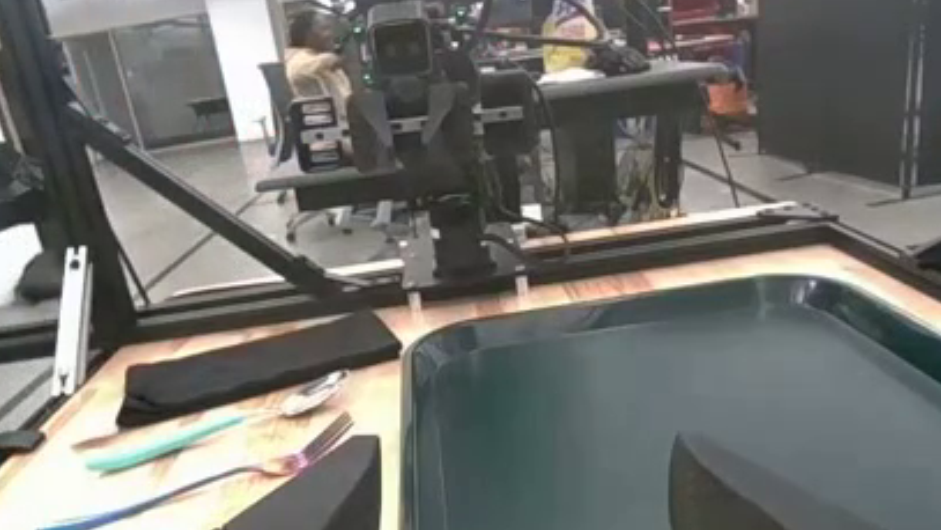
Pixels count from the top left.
**For this image, determine the depth of the utensil seen at (84,521).
(A) 45.4 centimeters
(B) 81.1 centimeters**
A

**Is the utensil seen at (84,521) rightward of where the gripper currently is?
(A) Yes
(B) No**
B

